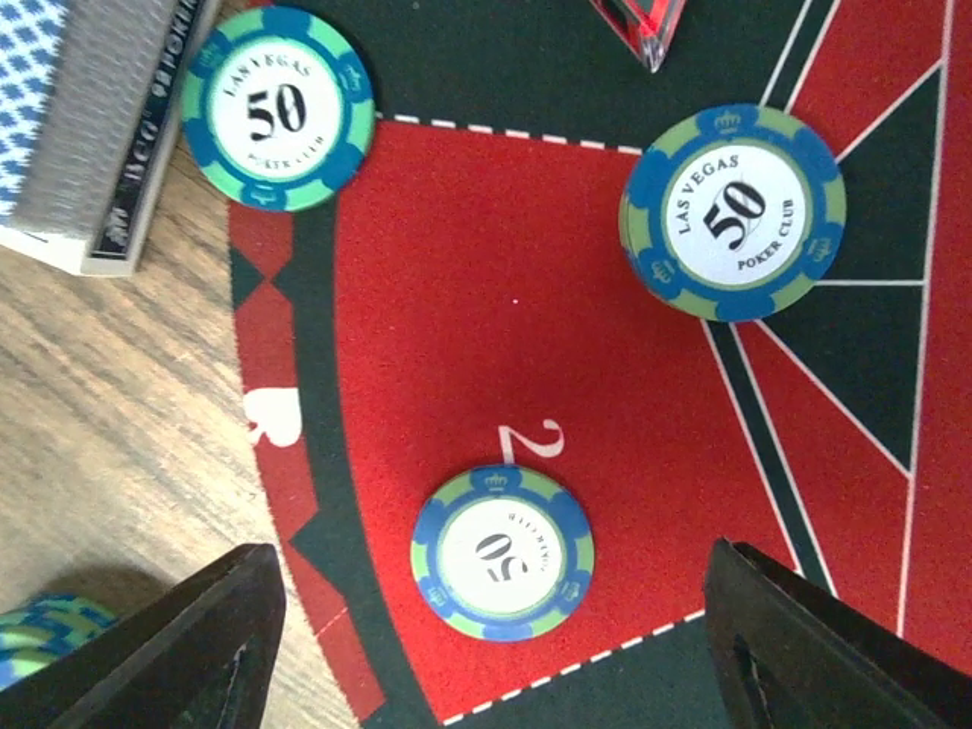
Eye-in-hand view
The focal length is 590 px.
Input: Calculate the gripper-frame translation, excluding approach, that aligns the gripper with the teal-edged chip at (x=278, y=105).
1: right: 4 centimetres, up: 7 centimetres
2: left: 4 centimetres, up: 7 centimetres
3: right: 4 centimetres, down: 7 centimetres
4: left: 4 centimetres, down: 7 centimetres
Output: 2: left: 4 centimetres, up: 7 centimetres
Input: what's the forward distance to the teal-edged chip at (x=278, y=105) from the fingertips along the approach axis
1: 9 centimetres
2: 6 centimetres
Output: 2: 6 centimetres
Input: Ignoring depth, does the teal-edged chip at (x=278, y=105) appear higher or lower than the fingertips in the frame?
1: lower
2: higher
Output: 2: higher
